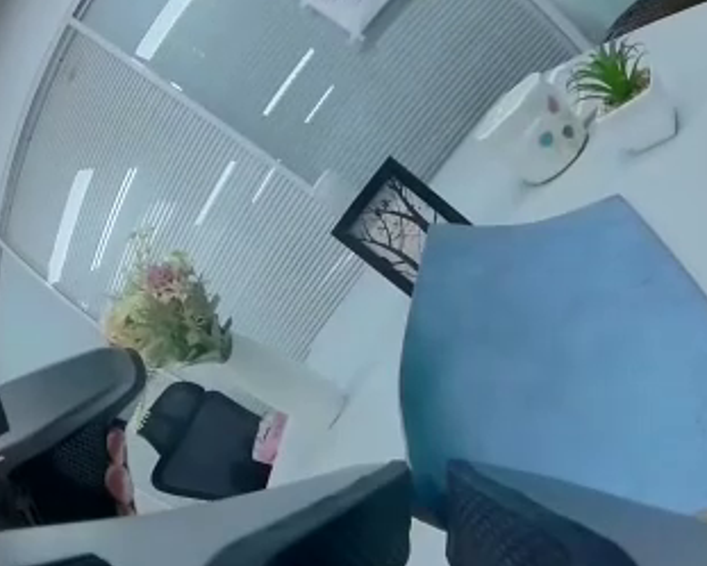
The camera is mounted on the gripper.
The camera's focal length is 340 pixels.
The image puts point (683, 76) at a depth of 0.19 m.
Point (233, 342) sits 0.47 m from the camera.
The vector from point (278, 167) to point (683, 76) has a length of 1.18 m.
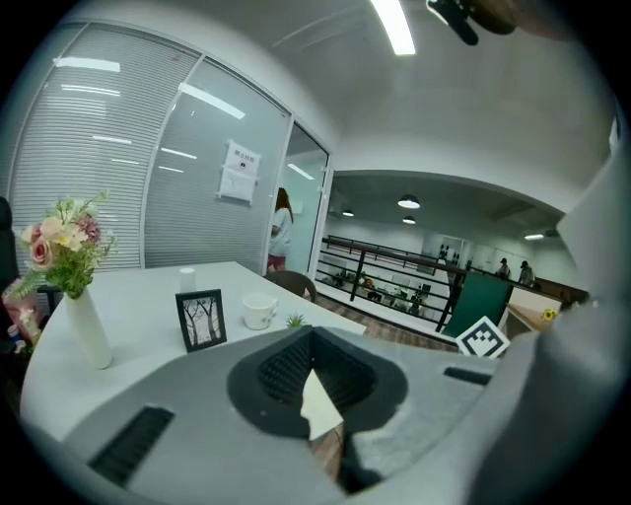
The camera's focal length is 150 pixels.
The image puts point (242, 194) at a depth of 1.16 m.
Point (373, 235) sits 5.56 m from the camera.
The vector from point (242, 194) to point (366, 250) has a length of 1.73 m.
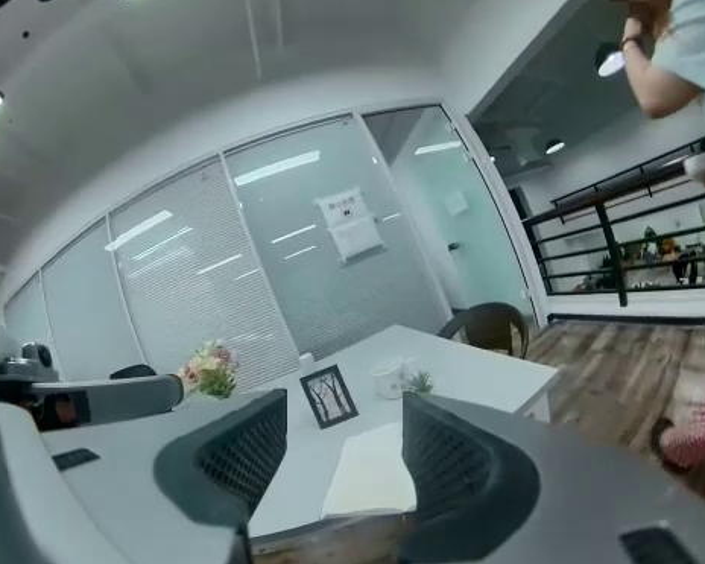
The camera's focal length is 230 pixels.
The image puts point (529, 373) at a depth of 0.42 m.
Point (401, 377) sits 0.57 m from the camera.
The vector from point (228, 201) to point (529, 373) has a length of 1.75 m.
